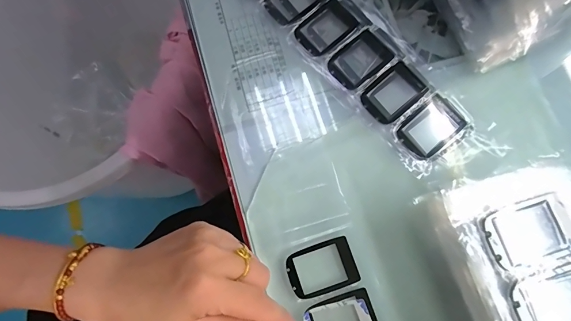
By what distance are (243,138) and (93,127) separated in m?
0.774

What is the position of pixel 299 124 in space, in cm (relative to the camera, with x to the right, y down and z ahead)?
(1.2, -3.1, 29.2)

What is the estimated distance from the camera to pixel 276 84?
300 mm

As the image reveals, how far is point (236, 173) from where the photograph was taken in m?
0.289

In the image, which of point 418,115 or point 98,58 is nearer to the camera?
point 418,115

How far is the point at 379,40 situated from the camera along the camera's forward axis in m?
0.300

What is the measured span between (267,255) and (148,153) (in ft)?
0.974

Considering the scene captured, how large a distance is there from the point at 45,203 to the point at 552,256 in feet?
1.872

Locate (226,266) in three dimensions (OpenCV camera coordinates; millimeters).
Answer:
(-38, 69, 224)

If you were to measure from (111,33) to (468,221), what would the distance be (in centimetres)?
90.1

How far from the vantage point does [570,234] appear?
8.06 inches

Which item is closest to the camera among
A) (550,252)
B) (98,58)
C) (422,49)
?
(550,252)

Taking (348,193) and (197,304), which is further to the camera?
(348,193)

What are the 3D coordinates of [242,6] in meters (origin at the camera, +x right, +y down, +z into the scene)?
(-0.039, -0.141, 0.315)

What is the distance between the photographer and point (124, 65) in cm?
90.5

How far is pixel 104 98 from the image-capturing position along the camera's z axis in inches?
36.92

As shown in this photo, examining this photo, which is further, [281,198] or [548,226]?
[281,198]

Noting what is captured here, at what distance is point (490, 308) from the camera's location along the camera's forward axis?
0.667 feet

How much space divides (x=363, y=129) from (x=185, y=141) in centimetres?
32.3

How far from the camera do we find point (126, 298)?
22.0 centimetres

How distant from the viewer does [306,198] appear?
0.278 meters

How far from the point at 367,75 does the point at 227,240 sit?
0.178 meters

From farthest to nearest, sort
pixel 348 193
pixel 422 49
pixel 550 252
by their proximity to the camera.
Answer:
pixel 422 49 > pixel 348 193 > pixel 550 252
